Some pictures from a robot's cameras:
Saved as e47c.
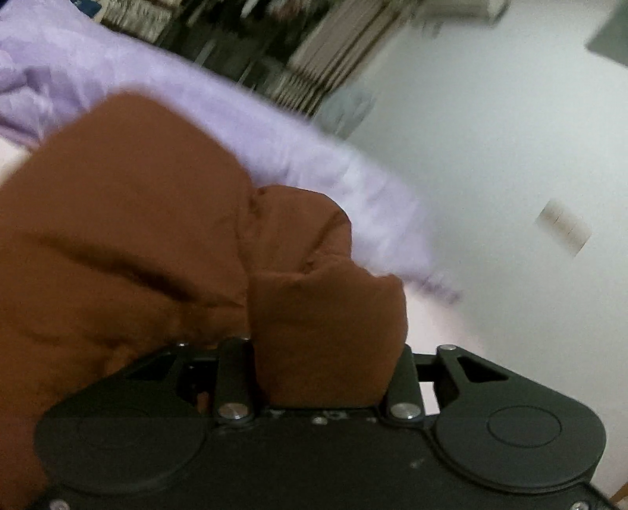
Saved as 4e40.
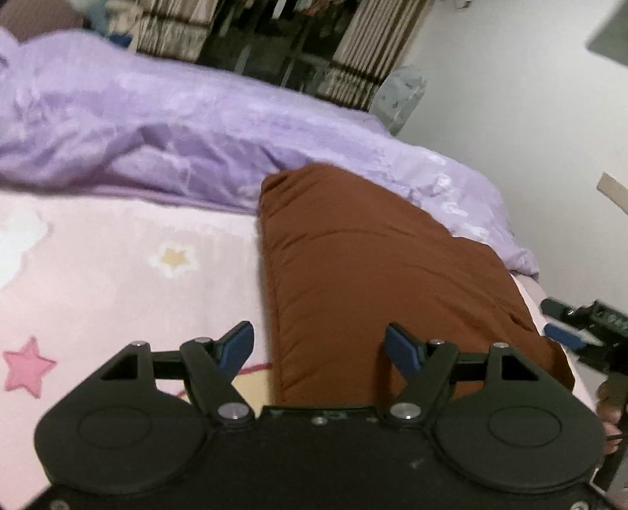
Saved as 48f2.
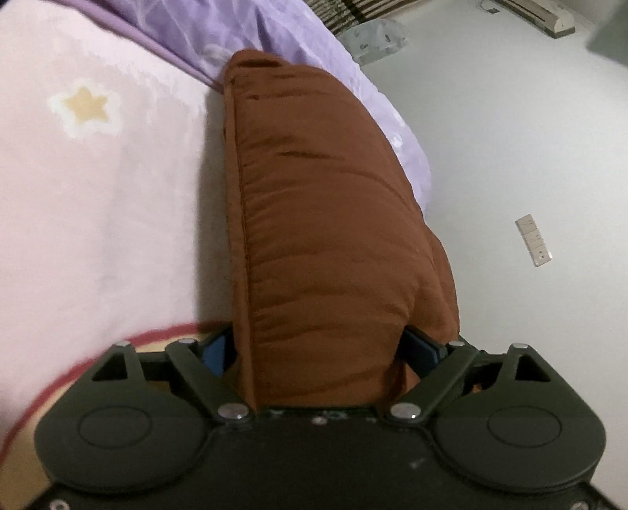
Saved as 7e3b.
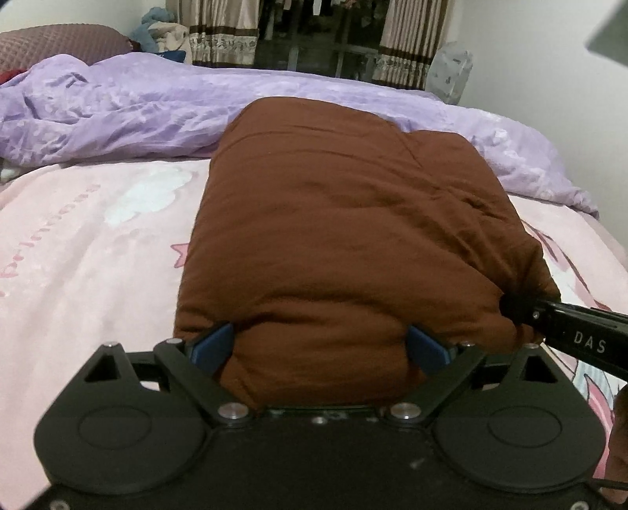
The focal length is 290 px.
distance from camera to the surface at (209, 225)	0.17 m
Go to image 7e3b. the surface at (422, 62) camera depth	2.04 m
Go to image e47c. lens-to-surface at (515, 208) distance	1.10 m
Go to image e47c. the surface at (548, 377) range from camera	0.79 m
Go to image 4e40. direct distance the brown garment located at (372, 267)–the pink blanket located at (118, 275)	0.22 m
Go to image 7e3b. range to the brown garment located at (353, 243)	0.15 m
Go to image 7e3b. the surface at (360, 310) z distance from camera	0.13 m
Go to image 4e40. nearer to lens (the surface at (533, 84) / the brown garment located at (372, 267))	the brown garment located at (372, 267)
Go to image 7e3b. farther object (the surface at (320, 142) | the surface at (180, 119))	the surface at (180, 119)
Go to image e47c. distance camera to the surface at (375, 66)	2.23 m
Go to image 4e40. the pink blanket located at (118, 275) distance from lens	0.22 m
